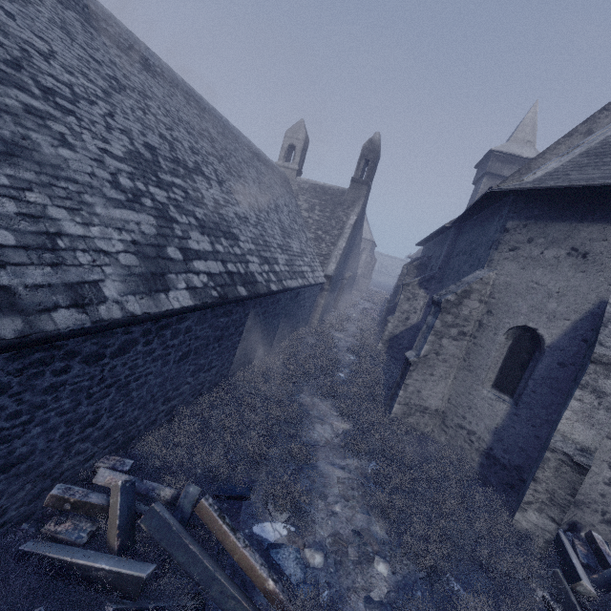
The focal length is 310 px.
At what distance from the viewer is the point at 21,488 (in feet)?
11.8

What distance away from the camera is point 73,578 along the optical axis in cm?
328

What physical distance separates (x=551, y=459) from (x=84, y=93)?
11.3 metres

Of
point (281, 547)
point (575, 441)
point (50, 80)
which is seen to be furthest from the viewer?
point (575, 441)

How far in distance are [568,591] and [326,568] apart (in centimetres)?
399

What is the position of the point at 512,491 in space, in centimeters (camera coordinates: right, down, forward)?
(481, 432, 711)

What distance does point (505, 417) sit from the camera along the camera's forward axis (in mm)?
7520

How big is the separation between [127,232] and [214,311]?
2.31 m

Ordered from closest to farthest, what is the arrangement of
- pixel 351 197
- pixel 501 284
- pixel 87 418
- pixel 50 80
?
pixel 87 418 → pixel 50 80 → pixel 501 284 → pixel 351 197

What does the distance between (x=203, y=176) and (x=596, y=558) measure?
12356 mm

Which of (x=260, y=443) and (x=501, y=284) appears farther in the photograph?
(x=501, y=284)

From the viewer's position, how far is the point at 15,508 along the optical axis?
3607 millimetres

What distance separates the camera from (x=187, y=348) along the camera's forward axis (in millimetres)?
6027

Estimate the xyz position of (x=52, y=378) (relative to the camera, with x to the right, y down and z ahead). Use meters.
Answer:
(-2.91, 0.84, 3.52)

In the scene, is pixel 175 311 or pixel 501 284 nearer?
pixel 175 311

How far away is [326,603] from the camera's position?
13.1 ft

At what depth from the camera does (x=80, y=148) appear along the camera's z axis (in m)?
4.96

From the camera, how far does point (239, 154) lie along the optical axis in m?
14.0

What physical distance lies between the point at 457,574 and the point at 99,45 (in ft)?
43.9

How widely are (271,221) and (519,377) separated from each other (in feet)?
32.7

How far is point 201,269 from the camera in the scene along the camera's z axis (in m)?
6.22

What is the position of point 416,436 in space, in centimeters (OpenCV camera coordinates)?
(329, 388, 904)
